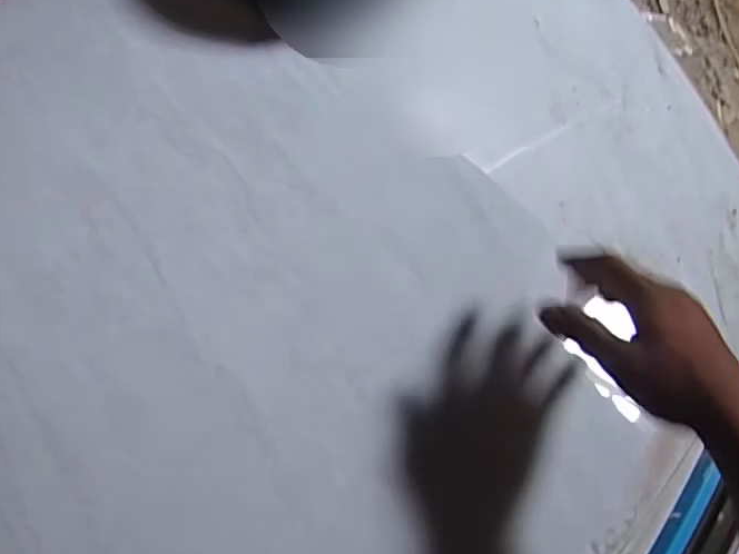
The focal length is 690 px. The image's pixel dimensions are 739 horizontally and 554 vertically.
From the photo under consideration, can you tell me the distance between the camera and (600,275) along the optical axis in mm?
438

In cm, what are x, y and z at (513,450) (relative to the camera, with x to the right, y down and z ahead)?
(10.5, 11.6, 46.8)

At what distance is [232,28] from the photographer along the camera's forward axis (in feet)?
1.85

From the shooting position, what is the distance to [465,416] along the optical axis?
0.47 meters

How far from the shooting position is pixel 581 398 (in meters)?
0.50

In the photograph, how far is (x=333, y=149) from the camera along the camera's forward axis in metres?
0.53

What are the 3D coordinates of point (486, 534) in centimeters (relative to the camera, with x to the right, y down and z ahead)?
(8.6, 16.7, 44.1)

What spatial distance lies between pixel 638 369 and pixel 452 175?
0.25 metres

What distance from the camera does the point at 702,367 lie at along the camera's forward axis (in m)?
0.34

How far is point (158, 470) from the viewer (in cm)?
40.3

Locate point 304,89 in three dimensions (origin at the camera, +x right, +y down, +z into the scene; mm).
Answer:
(-46, -156, 556)

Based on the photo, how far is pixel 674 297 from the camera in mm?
391

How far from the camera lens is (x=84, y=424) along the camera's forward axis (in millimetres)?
402
